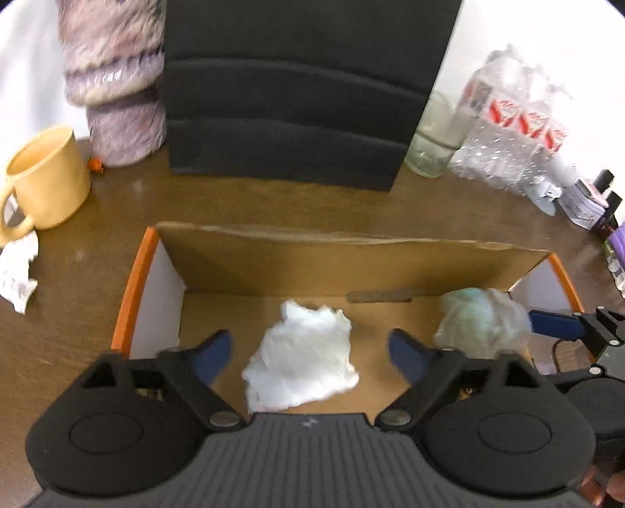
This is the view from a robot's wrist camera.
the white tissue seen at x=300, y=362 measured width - 6.3 cm
